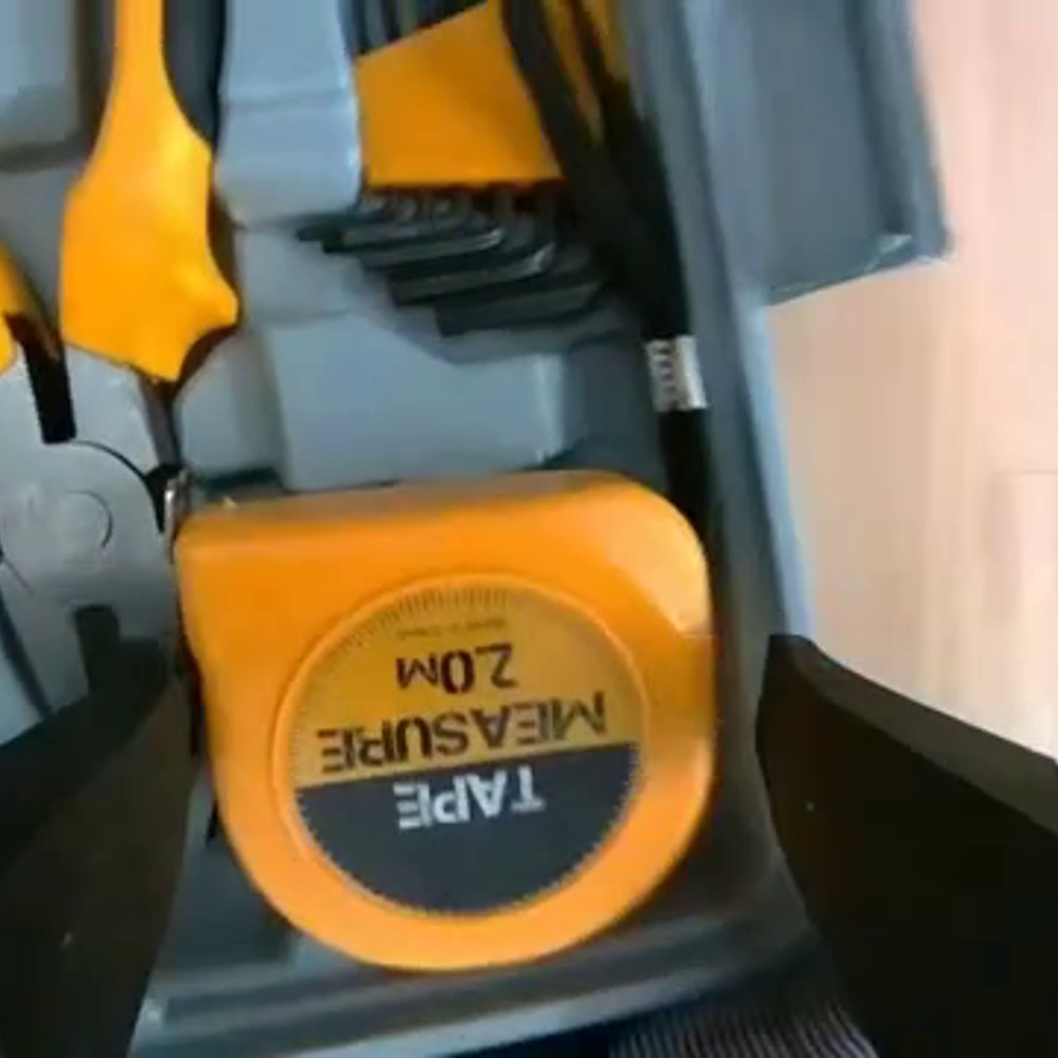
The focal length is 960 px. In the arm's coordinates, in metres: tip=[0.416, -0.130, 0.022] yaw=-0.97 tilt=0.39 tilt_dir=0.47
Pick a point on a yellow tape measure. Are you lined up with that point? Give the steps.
Yellow tape measure: at (454, 721)
Where the gripper would land: (491, 692)
Offset right in the picture ≈ -0.005 m
Offset up in the picture ≈ -0.002 m
Picture right, in the arm's axes = (cos(yaw), sin(yaw)) = (cos(-0.97), sin(-0.97)) = (0.565, -0.825)
Picture up, in the arm's axes = (-sin(yaw), cos(yaw)) = (0.825, 0.565)
Move = offset right · picture right + offset up · picture up = -0.005 · (0.565, -0.825) + (-0.002) · (0.825, 0.565) = (-0.004, 0.003) m
Target = tip + move = (0.416, -0.130) + (-0.004, 0.003) = (0.412, -0.127) m
Distance to move = √((-0.004)² + 0.003²) = 0.005 m
Lined up (within 0.02 m)? 0.005 < 0.02, so yes
